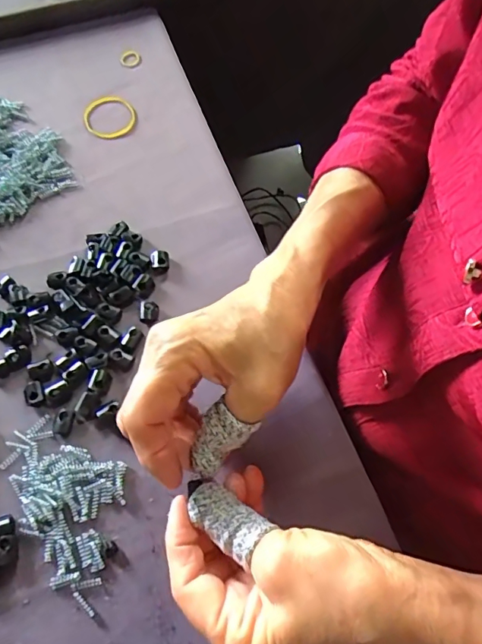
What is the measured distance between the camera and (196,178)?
38.0 cm

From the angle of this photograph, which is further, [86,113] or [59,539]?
[86,113]

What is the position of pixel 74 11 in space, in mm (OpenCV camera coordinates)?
(-168, -315, 462)

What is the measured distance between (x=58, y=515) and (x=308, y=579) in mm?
150

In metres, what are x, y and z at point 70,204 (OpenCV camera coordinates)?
(-0.136, -0.093, 0.368)

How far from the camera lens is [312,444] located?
28.6 cm

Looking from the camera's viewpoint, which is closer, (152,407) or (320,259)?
(152,407)

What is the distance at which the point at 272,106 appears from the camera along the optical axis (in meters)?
0.688

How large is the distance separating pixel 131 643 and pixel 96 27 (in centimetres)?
52.8

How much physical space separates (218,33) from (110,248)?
0.335 meters

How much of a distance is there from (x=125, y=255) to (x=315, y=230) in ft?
0.478

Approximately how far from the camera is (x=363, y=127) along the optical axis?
1.009 ft

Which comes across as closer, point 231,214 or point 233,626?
point 233,626

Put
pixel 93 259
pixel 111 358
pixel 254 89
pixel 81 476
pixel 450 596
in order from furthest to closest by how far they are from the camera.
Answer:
pixel 254 89, pixel 93 259, pixel 111 358, pixel 81 476, pixel 450 596

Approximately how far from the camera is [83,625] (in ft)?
0.815

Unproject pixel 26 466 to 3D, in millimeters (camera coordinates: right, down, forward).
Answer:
(-127, 85, 278)

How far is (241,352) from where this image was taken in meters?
0.222

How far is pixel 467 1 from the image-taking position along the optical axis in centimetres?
26.0

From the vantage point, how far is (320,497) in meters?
0.271

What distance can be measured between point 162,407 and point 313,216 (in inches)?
5.57

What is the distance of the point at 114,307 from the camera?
1.049 feet

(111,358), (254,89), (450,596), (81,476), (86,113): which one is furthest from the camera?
(254,89)

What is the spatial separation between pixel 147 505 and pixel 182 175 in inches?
9.85
